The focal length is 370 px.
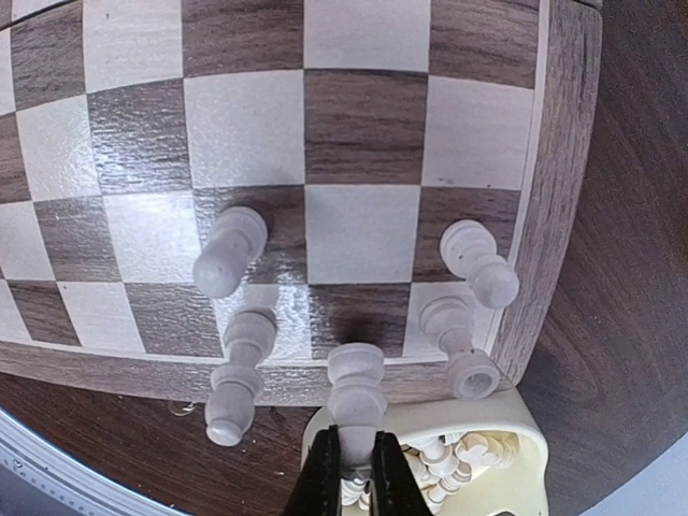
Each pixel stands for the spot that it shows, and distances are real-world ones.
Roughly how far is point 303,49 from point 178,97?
33 millimetres

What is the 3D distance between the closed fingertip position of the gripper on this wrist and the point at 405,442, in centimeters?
3.9

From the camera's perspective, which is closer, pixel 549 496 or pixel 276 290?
pixel 276 290

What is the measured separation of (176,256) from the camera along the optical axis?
0.099 meters

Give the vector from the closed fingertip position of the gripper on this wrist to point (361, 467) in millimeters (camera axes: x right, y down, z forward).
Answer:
(1, -5, -16)

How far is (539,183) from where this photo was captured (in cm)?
9.6

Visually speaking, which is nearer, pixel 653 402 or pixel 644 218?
pixel 644 218

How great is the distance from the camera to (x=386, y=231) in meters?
0.100

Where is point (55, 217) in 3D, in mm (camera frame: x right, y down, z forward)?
(-94, -12, 90)

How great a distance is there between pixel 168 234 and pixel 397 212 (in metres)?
0.065

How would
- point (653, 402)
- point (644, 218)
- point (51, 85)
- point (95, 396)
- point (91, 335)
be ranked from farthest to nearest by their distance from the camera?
1. point (653, 402)
2. point (95, 396)
3. point (644, 218)
4. point (91, 335)
5. point (51, 85)

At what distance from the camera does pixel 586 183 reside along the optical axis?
0.403 ft

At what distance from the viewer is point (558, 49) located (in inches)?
3.08

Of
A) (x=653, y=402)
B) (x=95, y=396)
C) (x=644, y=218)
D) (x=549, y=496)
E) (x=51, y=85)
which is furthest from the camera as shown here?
(x=549, y=496)

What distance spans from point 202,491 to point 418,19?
0.927 ft

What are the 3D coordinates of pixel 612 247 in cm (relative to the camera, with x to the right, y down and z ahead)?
(12.0, -0.3, 13.7)

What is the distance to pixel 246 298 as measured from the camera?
107mm

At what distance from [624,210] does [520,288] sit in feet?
0.243

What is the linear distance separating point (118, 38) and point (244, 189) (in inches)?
2.19

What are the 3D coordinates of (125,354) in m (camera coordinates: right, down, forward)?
(-0.083, 0.037, 0.115)

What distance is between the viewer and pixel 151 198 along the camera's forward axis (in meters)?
0.091

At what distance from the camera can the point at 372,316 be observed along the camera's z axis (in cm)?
11.3

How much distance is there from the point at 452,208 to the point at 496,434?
140mm

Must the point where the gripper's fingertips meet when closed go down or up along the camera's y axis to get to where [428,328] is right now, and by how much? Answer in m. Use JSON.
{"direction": "up", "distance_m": 0.032}

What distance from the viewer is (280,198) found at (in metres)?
0.094

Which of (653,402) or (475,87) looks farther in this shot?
(653,402)

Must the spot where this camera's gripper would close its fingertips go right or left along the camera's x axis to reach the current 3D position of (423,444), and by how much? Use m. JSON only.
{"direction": "right", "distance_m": 0.031}
